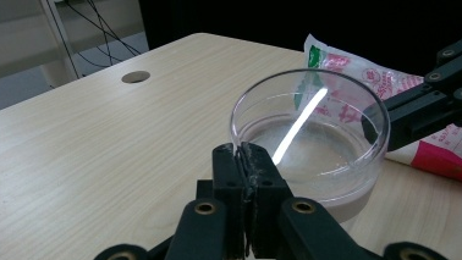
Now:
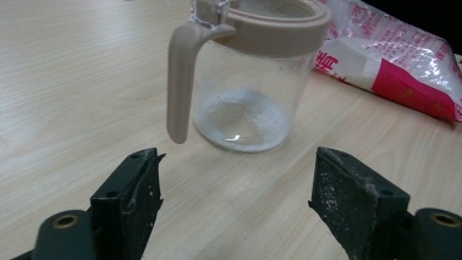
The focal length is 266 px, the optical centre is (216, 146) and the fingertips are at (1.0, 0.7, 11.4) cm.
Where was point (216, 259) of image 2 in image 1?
out of view
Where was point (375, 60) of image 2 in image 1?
[414, 142]
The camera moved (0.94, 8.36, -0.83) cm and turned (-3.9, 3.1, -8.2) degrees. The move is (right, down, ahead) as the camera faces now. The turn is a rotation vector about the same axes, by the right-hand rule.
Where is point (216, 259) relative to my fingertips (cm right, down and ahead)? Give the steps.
Match in image 1: out of view, so can't triangulate
Depth ≈ 13.5 cm
Right of the camera = (x - centre x) · depth / focal length = (216 - 216) · 13.5 / 266 = 0.0 cm
Down from the camera = (y - centre y) · depth / focal length = (259 - 146) · 13.5 / 266 = 5.7 cm
Offset = (right, down, depth) - fingertips = (0.0, 5.7, 13.5) - (1.0, 0.7, 11.4) = (-1.0, 5.0, 2.1) cm
Between the fingers? no
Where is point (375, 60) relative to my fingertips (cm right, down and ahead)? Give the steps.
Match in image 1: (414, 142)
Lens distortion: small
Without the rotation = (414, 142) rotated by (3.9, -3.1, 8.2) degrees = (392, 151)
Parallax in y = 151 - 60 = 91 px
Pixels from centre = 151 - 146 = 5 px
Depth = (focal length · move down - pixels from centre · move ahead) / parallax = (266 · 8.36 - 5 · (-0.83)) / 91 = (2223.76 - (-4.15)) / 91 = 2227.91 / 91 = 24.5 cm
Right of the camera ≈ 14.9 cm
Down from the camera ≈ -8.0 cm
Offset = (right, down, depth) - fingertips = (14.9, -8.0, 24.5) - (1.0, 0.7, 11.4) = (13.9, -8.7, 13.1) cm
Between the fingers? no
